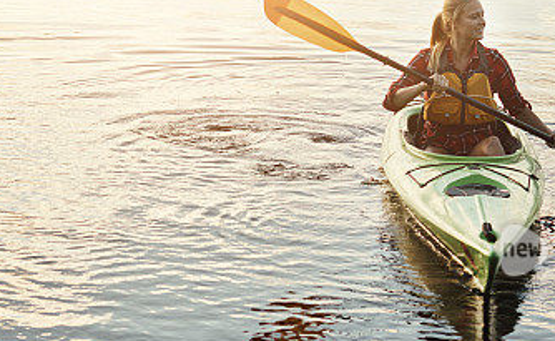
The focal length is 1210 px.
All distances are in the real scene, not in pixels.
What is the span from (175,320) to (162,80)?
23.9 ft

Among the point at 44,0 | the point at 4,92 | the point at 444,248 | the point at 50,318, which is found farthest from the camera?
the point at 44,0

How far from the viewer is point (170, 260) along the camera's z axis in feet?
26.6

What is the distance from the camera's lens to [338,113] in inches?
515

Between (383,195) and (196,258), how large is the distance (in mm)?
2372

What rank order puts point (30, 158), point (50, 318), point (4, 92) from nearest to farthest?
point (50, 318) → point (30, 158) → point (4, 92)

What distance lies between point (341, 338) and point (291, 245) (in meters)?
1.72

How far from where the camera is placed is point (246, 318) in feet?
23.8

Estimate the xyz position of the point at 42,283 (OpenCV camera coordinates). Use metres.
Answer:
(-1.48, 0.71, 7.53)

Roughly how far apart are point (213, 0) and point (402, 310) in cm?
1417

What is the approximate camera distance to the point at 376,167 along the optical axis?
1096 cm

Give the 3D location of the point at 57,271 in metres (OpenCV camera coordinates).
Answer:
(-1.43, 0.65, 7.75)

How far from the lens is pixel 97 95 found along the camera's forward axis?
13197mm

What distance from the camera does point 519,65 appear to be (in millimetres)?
15891

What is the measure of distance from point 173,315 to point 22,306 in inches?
35.6

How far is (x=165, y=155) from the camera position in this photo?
1075cm

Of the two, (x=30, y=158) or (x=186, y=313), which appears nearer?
(x=186, y=313)

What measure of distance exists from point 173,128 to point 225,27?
6.73 meters

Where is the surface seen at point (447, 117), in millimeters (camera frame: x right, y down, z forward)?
(1350, -418, 9776)

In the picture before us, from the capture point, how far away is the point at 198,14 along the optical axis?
19430mm

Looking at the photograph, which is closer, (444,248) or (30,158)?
(444,248)

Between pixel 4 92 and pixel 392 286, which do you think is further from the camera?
pixel 4 92

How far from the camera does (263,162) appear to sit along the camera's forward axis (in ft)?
35.3
